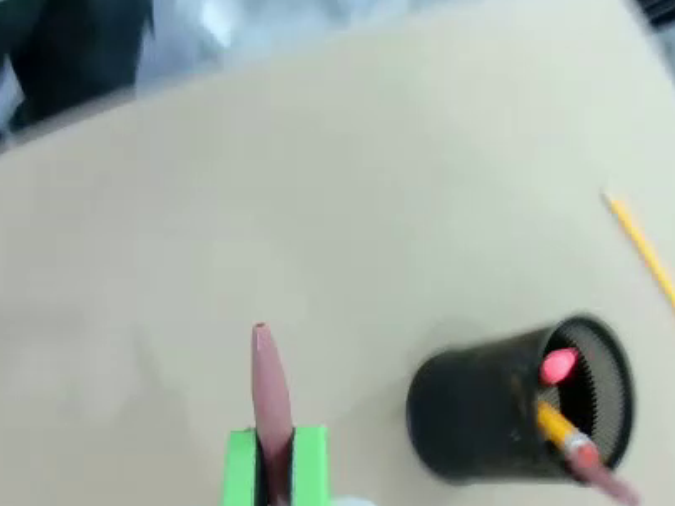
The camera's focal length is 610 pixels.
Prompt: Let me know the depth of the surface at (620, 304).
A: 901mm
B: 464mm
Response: B

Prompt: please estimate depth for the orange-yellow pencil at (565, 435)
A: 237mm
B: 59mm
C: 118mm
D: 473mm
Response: A

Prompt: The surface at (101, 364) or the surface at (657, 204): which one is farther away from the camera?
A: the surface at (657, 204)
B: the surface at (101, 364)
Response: A

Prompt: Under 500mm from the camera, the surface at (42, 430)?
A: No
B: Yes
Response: B

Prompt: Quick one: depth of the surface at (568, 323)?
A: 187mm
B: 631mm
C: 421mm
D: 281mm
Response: D

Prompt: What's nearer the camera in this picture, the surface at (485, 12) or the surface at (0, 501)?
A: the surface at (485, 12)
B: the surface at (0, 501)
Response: B

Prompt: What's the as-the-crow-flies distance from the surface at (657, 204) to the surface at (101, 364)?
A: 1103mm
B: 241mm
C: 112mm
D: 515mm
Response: D

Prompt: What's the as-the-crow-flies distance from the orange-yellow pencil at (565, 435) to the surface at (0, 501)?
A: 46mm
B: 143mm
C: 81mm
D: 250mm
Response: D

